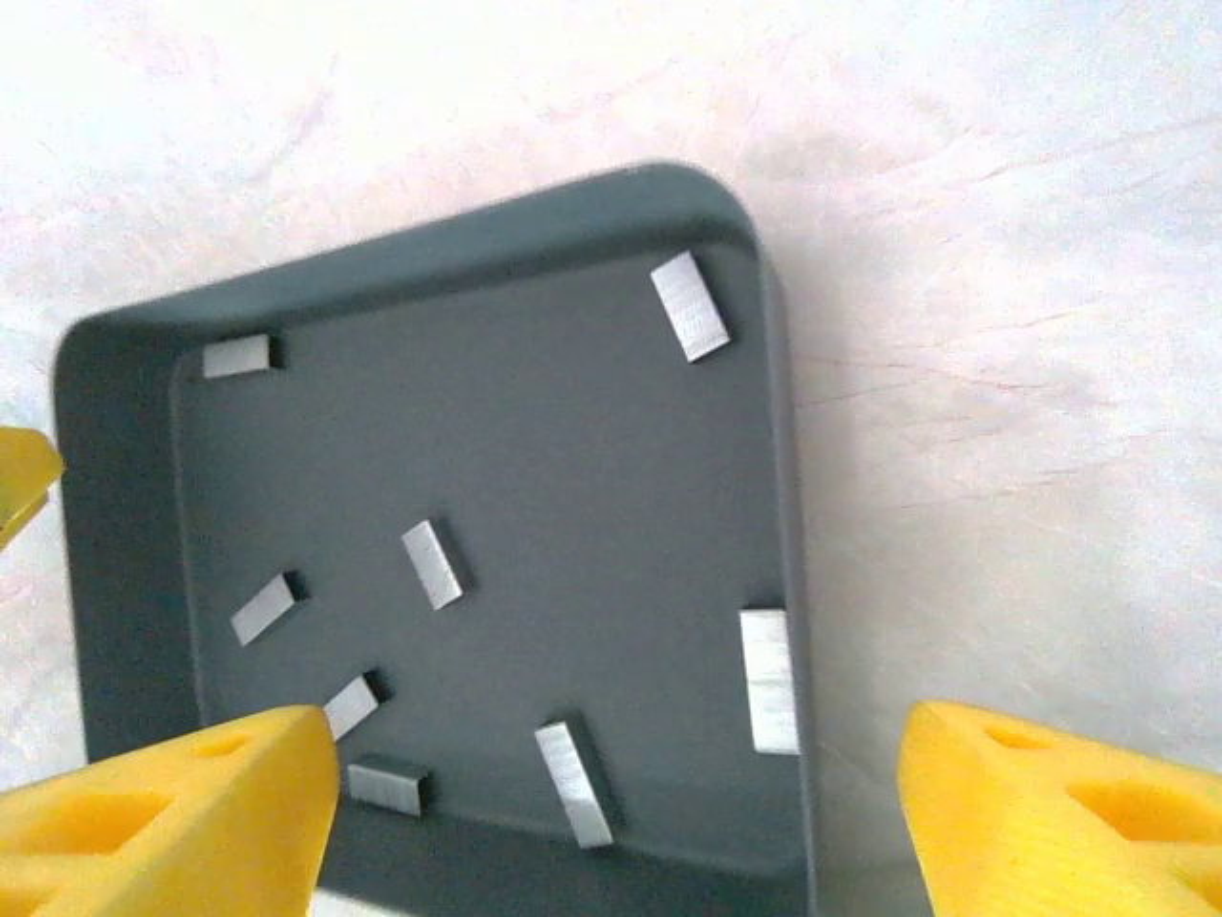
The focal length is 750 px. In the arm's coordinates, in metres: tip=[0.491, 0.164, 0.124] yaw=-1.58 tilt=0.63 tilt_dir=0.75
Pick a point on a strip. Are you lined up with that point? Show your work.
Strip: pixel (768, 679)
Going straight down, the gripper lands at: (792, 601)
Offset right in the picture ≈ -0.008 m
Offset up in the picture ≈ -0.022 m
Picture right, in the arm's axes = (cos(yaw), sin(yaw)) = (cos(-1.58), sin(-1.58)) = (-0.009, -1.000)
Picture up, in the arm's axes = (-sin(yaw), cos(yaw)) = (1.000, -0.009)
Move = offset right * picture right + offset up * picture up = -0.008 * (-0.009, -1.000) + (-0.022) * (1.000, -0.009) = (-0.022, 0.008) m
New position = tip + move = (0.491, 0.164) + (-0.022, 0.008) = (0.469, 0.172) m
Distance to move = sqrt((-0.022)^2 + 0.008^2) = 0.023 m
Lined up (within 0.02 m)? 0.023 >= 0.02, so no
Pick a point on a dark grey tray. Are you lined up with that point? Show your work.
Dark grey tray: pixel (115, 497)
Going straight down, the gripper lands at: (792, 601)
Offset right in the picture ≈ -0.258 m
Offset up in the picture ≈ 0.020 m
Picture right, in the arm's axes = (cos(yaw), sin(yaw)) = (cos(-1.58), sin(-1.58)) = (-0.009, -1.000)
Picture up, in the arm's axes = (-sin(yaw), cos(yaw)) = (1.000, -0.009)
Move = offset right * picture right + offset up * picture up = -0.258 * (-0.009, -1.000) + 0.020 * (1.000, -0.009) = (0.022, 0.258) m
New position = tip + move = (0.491, 0.164) + (0.022, 0.258) = (0.513, 0.422) m
Distance to move = sqrt(0.022^2 + 0.258^2) = 0.259 m
Lined up (within 0.02 m)? 0.259 >= 0.02, so no
